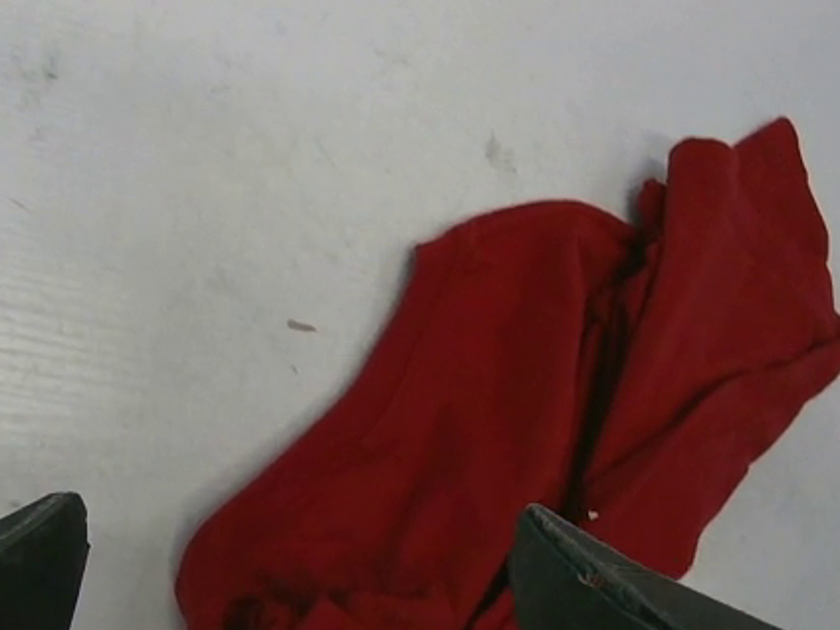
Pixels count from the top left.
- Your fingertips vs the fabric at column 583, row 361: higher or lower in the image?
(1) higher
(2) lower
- 2
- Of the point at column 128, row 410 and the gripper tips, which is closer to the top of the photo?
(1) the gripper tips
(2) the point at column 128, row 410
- 2
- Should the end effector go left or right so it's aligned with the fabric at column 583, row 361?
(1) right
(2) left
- 1
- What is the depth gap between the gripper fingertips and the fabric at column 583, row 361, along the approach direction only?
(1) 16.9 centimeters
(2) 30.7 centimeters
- 1
